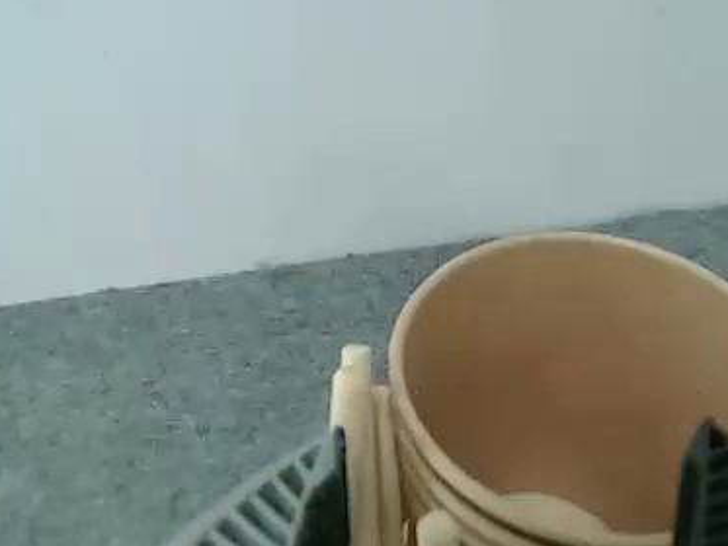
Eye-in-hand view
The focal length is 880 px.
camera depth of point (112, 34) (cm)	40
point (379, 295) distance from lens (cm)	42
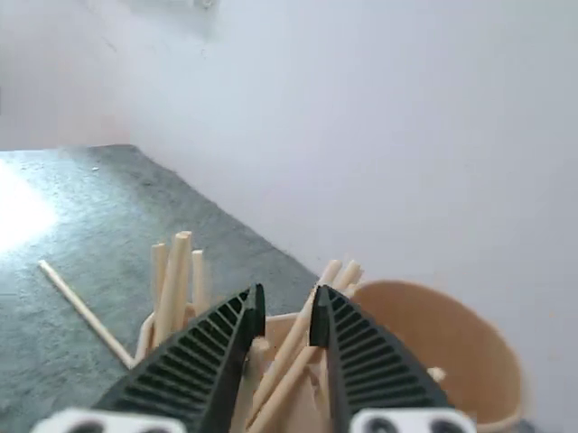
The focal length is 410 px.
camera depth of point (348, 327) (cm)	11
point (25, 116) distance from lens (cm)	101
